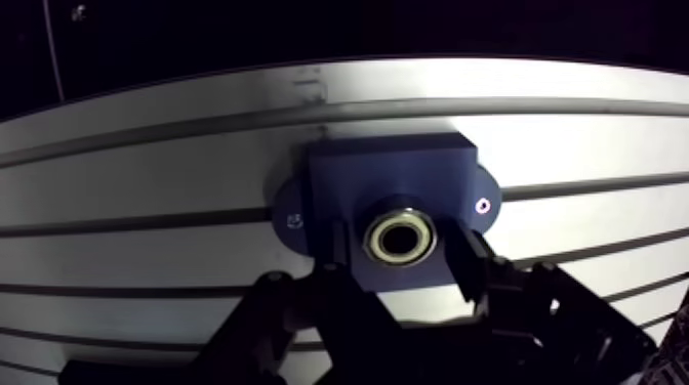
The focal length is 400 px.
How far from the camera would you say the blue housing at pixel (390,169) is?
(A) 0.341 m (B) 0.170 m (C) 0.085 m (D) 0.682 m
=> B
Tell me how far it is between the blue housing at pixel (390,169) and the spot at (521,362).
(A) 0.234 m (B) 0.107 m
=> B
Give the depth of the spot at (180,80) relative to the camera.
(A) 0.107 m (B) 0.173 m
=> B
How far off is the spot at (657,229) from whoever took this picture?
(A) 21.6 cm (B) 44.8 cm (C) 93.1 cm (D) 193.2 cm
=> A
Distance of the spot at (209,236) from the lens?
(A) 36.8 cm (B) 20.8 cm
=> B
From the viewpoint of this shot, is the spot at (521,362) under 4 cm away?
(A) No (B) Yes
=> A
